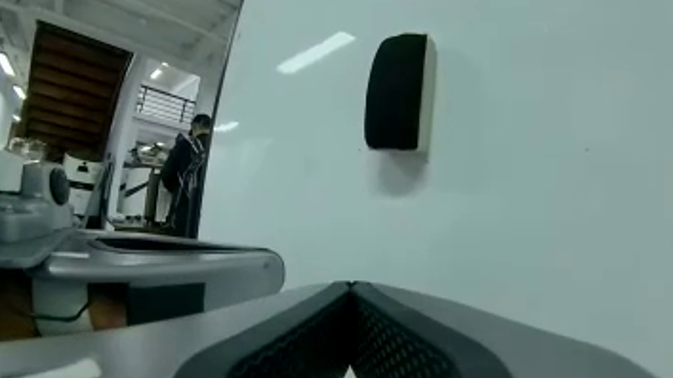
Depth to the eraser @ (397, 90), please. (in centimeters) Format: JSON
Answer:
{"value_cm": 23.8}
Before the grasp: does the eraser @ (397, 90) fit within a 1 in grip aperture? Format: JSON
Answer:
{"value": false}
